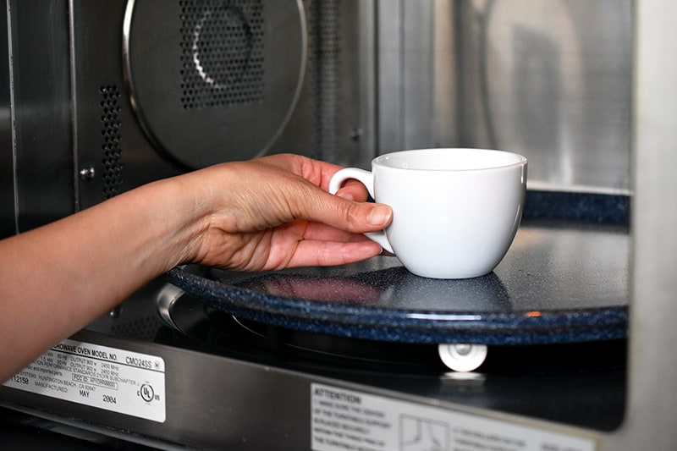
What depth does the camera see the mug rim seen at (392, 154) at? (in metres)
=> 0.87
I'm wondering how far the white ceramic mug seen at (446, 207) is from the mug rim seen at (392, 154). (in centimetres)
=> 9
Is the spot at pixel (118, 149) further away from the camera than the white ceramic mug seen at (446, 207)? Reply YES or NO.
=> YES
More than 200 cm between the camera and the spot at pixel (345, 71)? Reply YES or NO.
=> NO
